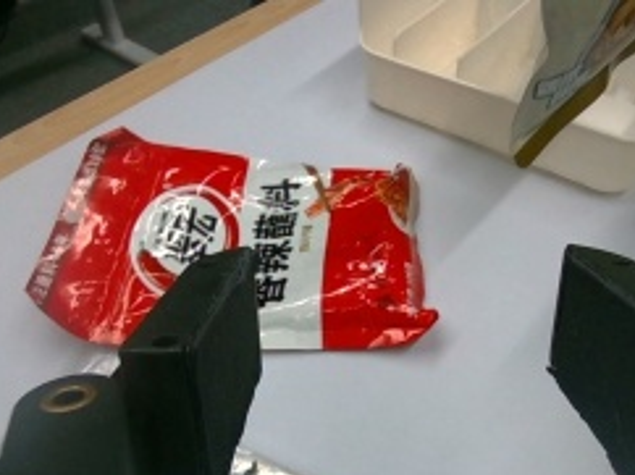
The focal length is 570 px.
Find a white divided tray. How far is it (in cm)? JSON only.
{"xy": [460, 59], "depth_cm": 38.2}
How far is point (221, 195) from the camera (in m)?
0.368
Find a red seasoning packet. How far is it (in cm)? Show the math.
Position in the image: (166, 203)
Edge pixels: (54, 228), (420, 279)
Apparent span = √((420 − 54)² + (279 − 228)²) = 370 px
True span ≈ 21.1 cm
Depth = focal length × true span ÷ apparent span = 570 × 21.1 ÷ 370 = 32.5 cm
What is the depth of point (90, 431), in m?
0.068
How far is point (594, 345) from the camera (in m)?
0.096
